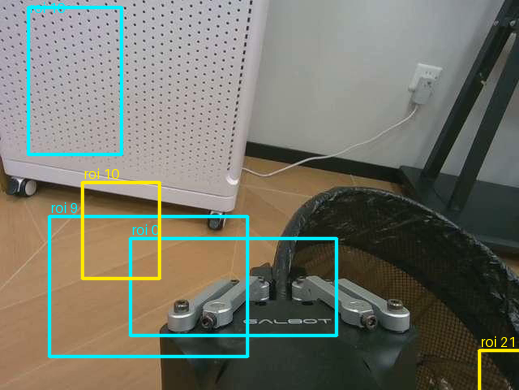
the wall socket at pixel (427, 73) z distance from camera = 104.9cm
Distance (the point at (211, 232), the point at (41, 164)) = 42.8cm
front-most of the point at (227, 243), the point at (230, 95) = the point at (230, 95)
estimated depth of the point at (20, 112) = 67.7cm
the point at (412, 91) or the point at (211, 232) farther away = the point at (412, 91)
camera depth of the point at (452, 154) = 119.9cm
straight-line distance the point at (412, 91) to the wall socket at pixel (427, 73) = 6.8cm
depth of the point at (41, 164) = 73.9cm
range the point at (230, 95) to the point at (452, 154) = 96.6cm
